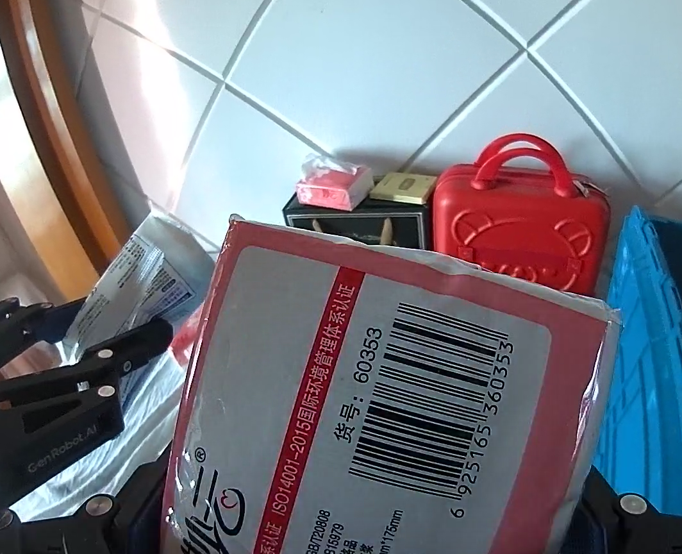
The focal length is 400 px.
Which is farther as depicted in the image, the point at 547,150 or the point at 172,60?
the point at 172,60

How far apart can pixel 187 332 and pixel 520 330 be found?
742mm

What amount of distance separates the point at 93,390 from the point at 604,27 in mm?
814

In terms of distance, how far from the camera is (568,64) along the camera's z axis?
547 millimetres

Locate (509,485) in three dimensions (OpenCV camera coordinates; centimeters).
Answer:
(3.3, 4.1, 6.5)

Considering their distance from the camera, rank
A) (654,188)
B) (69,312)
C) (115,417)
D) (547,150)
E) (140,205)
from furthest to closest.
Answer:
(140,205)
(654,188)
(547,150)
(69,312)
(115,417)

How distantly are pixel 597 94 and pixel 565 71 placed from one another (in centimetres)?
7.7

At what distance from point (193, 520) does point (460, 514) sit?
56 millimetres

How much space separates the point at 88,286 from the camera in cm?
108.5

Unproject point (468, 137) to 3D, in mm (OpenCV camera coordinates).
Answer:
(239, -272, 701)

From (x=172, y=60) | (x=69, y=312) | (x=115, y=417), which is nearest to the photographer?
(x=115, y=417)

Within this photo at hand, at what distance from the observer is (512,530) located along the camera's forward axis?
6.3 cm

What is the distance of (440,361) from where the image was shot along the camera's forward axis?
73mm

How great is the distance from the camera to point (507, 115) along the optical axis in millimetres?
649

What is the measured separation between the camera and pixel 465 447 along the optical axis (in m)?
0.068

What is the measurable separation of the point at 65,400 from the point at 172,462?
0.245 feet

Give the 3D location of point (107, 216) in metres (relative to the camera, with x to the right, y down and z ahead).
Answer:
(-0.639, -0.176, 0.941)

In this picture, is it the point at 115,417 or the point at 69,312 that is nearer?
the point at 115,417

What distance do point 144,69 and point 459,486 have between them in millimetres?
1005

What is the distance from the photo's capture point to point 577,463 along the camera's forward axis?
65 millimetres

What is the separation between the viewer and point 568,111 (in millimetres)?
602

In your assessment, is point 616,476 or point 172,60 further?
point 172,60

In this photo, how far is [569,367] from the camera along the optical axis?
0.070m
